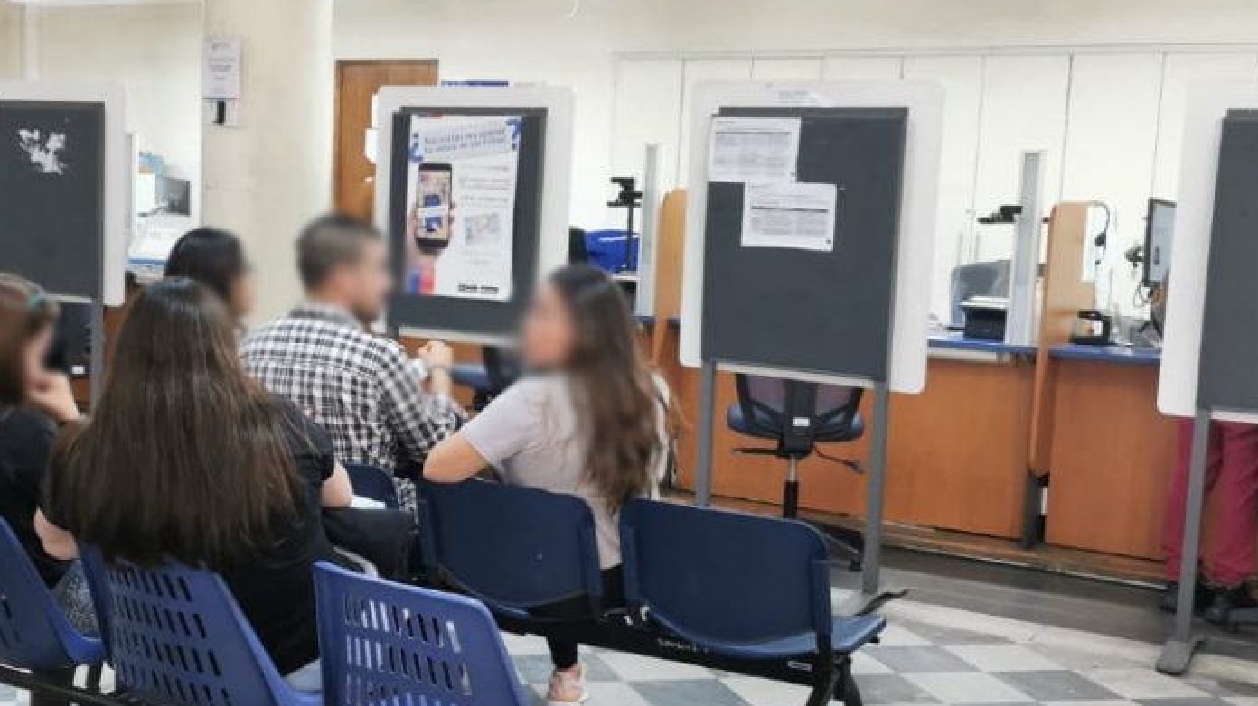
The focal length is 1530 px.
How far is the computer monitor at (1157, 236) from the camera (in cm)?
673.8
